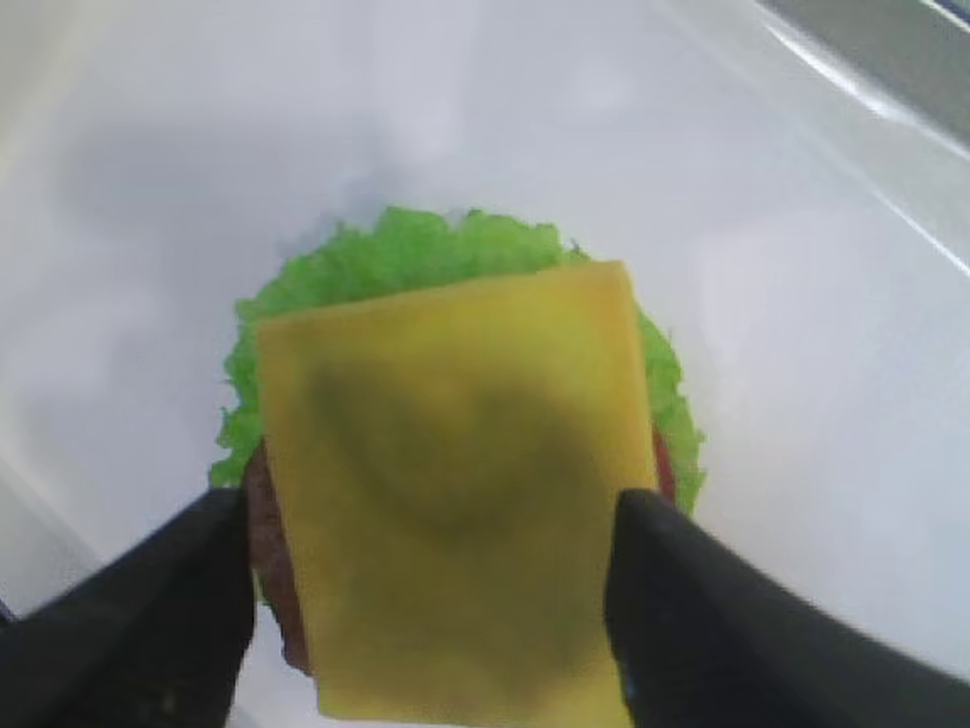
Query: how far ahead along the gripper direction is the cheese at (x=462, y=491)
Report lengths in centimeters. Roughly is fine.
Result: 4
Query: The lettuce at (x=444, y=237) is the target. How far do I shift sideways and vertically to align? Report lengths in centimeters. Roughly is fine.
Result: right 0; up 3
Query: does the gripper's pointing line pass within 4.1 cm of the cheese at (x=462, y=491)
Result: Yes.
Query: remaining TCP advance to the lettuce at (x=444, y=237)? Report lengths in centimeters. Roughly is fine.
Result: 9
